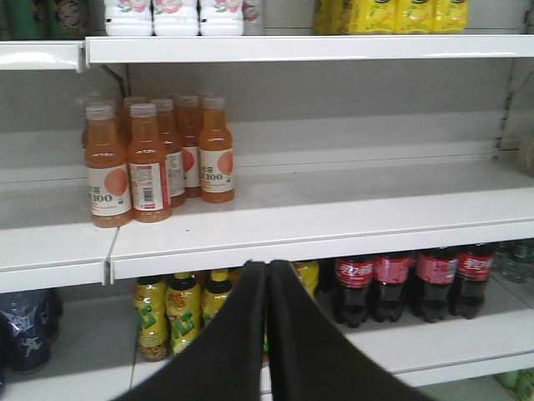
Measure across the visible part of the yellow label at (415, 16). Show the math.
Real size ≈ 5.9 cm
Edges: (396, 16), (432, 16)
Size in pixels = 432 - 396 = 36 px
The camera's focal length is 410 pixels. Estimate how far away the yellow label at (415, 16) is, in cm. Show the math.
Depth = focal length * real size / size in pixels = 410 * 5.9 / 36 = 67.2 cm
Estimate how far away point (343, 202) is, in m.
0.80
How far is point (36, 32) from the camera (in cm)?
73.4
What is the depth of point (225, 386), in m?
0.06
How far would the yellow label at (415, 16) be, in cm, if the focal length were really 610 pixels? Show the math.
Depth = focal length * real size / size in pixels = 610 * 5.9 / 36 = 100.0 cm
